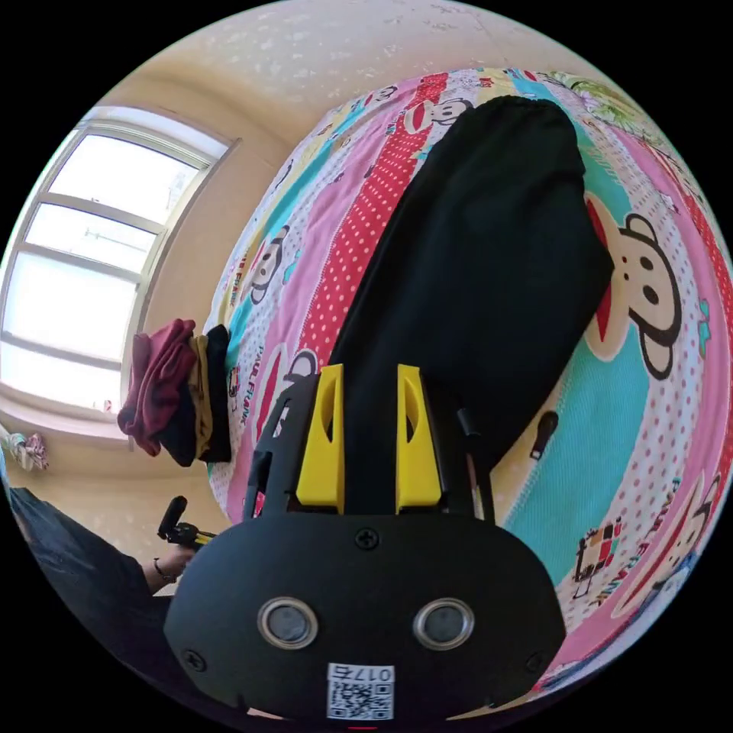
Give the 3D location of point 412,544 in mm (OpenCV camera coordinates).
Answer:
(12, 42, 43)

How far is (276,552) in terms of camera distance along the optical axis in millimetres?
40

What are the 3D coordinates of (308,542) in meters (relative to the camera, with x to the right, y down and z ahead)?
(-0.015, 0.042, 0.043)

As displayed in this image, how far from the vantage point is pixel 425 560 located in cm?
3.9

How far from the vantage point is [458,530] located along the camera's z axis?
4.5cm

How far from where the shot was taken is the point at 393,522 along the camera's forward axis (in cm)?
4.8

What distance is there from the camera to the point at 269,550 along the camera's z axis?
4.0cm

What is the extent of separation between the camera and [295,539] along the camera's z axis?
43 millimetres

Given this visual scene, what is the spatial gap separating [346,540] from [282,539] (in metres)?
0.017

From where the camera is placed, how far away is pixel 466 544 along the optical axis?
41 mm

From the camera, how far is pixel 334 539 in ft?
0.144

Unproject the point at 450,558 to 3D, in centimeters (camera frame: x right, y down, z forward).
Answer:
(2.1, 4.5, 3.9)

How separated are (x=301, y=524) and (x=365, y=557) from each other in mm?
18

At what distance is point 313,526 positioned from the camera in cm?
4.7
